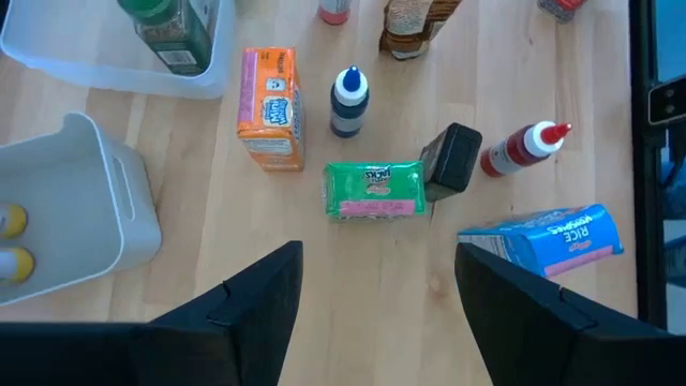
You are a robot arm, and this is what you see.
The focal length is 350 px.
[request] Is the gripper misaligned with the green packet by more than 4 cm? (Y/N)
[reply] N
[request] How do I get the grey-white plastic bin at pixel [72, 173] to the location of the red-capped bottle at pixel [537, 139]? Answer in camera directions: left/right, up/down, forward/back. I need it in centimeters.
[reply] 44.2 cm right / 2.4 cm up / 6.3 cm back
